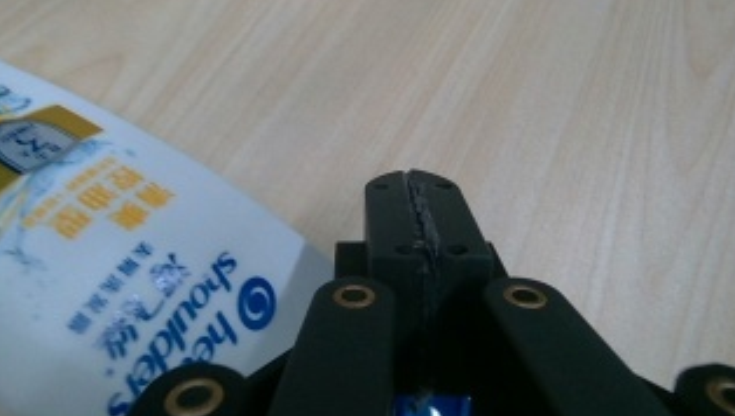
Is the distance from the camera to the spot at x=628, y=297 greater than the distance to the spot at x=1, y=248? -> yes
Depth of the spot at x=356, y=227 from the viewer in centimetres? Reply in plain English. -> In this image, the depth of the spot at x=356, y=227 is roughly 13.9 centimeters.
Camera distance of the spot at x=47, y=15 in centimetres? Reply in plain English. -> The camera is separated from the spot at x=47, y=15 by 15.3 centimeters.
Which of the spot at x=190, y=87 and the spot at x=703, y=43 is the camera farther from? Reply in plain English. -> Of the spot at x=190, y=87 and the spot at x=703, y=43, the one farther from the camera is the spot at x=703, y=43.
Need depth of the spot at x=143, y=36 from the camera. I need it in centimetres. Reply in plain English. -> From the lens, the spot at x=143, y=36 is about 15.5 centimeters away.
Distance of the spot at x=143, y=36 relative to the spot at x=703, y=43 in centimetres? Reply in plain English. -> The distance separating the spot at x=703, y=43 and the spot at x=143, y=36 is roughly 19.7 centimeters.
